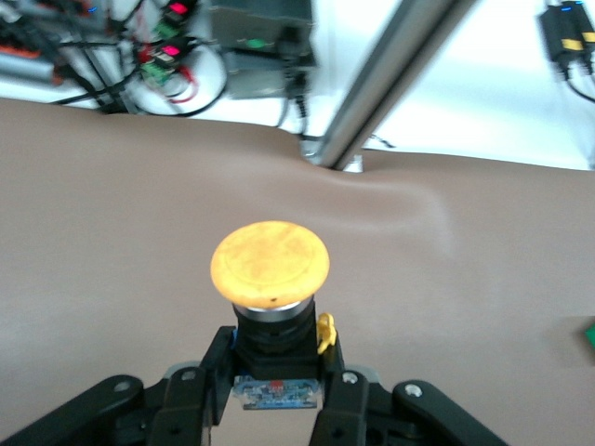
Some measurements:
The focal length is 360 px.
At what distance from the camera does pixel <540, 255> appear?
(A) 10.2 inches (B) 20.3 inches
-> B
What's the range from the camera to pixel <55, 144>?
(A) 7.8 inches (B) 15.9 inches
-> B
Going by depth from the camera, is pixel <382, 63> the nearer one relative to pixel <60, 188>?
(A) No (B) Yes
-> B
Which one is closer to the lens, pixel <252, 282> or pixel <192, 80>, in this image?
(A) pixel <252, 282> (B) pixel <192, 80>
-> A
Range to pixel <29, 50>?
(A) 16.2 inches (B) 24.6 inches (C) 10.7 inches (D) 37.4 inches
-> A
